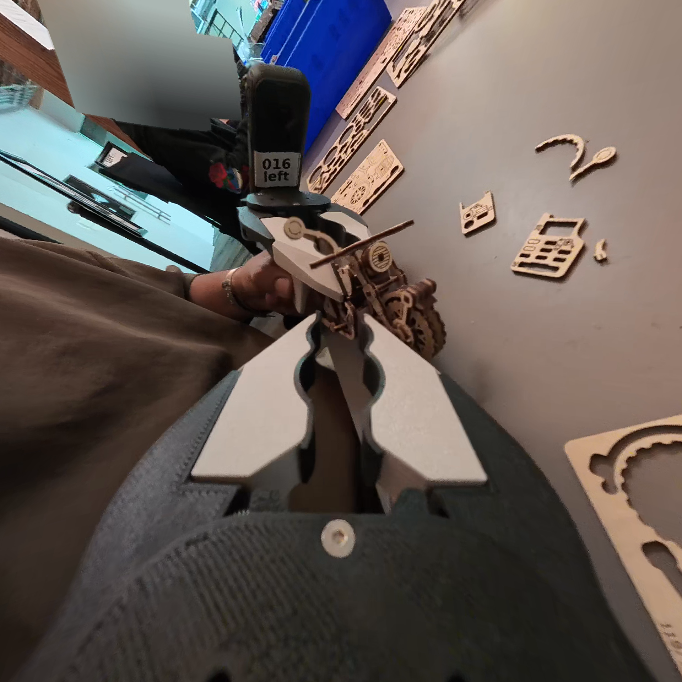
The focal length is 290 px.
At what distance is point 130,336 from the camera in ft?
0.770

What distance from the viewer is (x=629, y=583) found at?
0.098 meters

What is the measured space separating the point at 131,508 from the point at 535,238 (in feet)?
0.688

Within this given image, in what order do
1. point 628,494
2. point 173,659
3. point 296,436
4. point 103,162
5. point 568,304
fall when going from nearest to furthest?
point 173,659, point 296,436, point 628,494, point 568,304, point 103,162

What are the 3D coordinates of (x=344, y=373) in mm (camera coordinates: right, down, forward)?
(3, 28, 246)

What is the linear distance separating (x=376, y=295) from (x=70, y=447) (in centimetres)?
19.9

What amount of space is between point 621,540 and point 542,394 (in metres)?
0.058

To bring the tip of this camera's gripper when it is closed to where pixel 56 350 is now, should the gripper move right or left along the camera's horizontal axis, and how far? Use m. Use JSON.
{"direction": "left", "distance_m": 0.198}

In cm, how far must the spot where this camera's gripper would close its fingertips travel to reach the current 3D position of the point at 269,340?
20.6

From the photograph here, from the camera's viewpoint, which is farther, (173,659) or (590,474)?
(590,474)

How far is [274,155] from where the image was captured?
0.236 m

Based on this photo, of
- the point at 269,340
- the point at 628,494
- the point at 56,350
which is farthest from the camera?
the point at 269,340

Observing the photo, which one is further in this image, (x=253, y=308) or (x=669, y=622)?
(x=253, y=308)

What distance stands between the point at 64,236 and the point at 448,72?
4.403 m

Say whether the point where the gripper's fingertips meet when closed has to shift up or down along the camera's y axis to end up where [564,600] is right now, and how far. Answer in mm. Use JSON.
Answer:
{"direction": "down", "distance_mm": 56}

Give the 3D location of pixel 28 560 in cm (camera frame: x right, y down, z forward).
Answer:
(-14.6, 10.2, 13.3)

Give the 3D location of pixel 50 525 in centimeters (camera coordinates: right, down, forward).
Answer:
(-14.7, 9.4, 14.5)

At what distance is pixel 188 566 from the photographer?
0.046m

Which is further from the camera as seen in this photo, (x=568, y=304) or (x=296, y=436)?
(x=568, y=304)

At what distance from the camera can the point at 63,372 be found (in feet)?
0.630

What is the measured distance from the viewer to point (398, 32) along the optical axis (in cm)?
43.8

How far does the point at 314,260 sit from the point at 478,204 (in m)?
0.129

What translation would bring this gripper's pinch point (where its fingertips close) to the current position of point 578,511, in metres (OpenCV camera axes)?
(0.095, 0.082, -0.039)

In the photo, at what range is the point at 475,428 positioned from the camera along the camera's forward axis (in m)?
0.075

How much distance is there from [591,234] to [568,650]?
0.175 m

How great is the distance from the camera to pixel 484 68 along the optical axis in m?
0.261

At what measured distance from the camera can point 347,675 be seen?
37 mm
